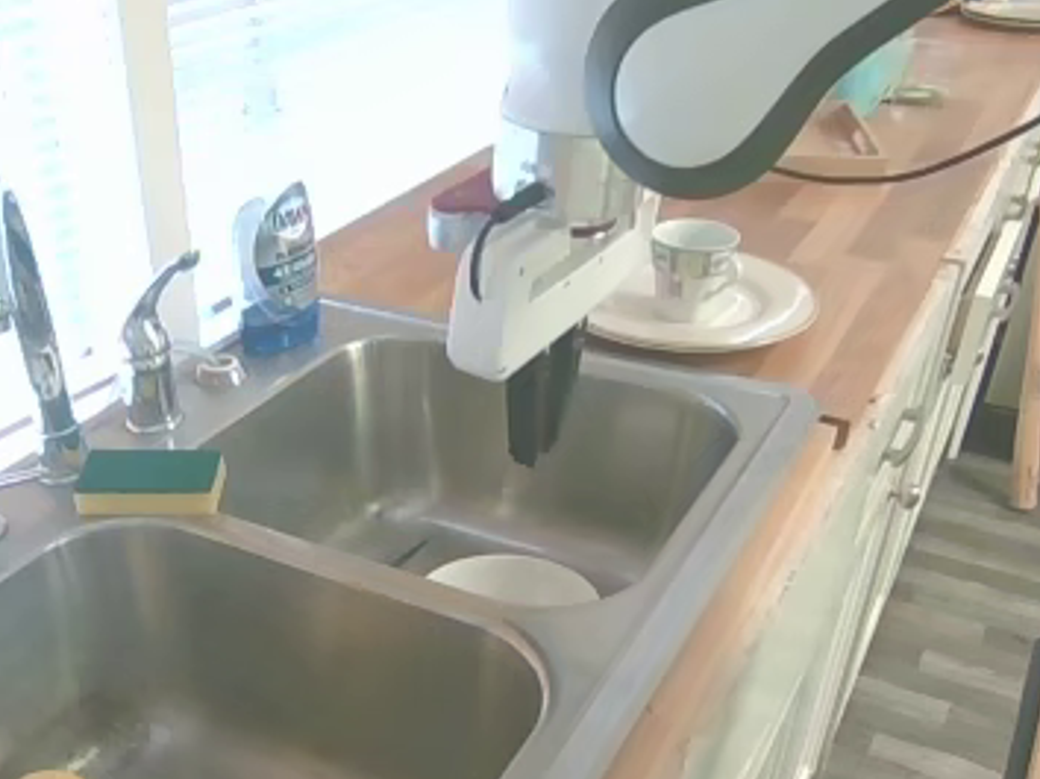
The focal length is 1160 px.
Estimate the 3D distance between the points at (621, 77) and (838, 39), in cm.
8.8
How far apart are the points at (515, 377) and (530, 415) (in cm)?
2.8
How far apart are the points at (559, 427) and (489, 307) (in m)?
0.167
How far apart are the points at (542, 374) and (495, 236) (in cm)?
12.2
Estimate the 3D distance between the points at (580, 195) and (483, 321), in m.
0.087
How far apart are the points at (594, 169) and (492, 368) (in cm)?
11.9
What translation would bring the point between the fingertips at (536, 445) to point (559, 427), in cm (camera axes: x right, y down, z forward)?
1.5, -1.2, -0.3
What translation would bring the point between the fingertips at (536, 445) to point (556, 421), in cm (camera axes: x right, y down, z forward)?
1.3, -1.5, -0.4
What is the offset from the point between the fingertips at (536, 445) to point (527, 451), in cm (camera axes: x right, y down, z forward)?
-0.9, 0.5, -2.0
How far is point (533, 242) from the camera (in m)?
0.625
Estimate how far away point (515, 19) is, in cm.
60.8
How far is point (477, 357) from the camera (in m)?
0.645
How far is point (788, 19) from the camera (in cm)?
47.2
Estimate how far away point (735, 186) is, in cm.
52.6
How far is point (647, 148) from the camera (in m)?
0.517
